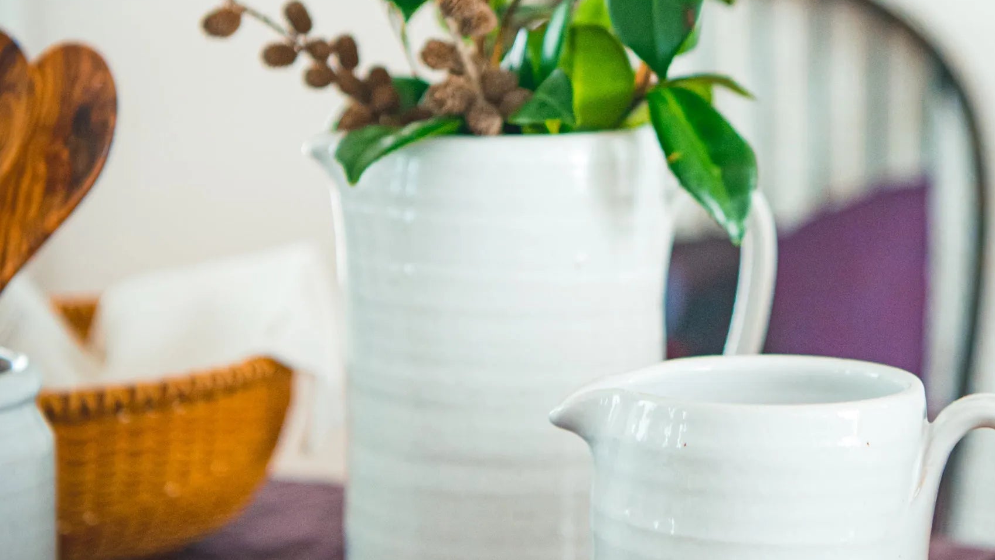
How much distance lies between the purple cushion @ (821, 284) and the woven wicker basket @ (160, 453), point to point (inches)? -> approx. 37.6in
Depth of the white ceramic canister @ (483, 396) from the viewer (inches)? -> approx. 35.0in
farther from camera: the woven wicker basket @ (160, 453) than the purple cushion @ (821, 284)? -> no
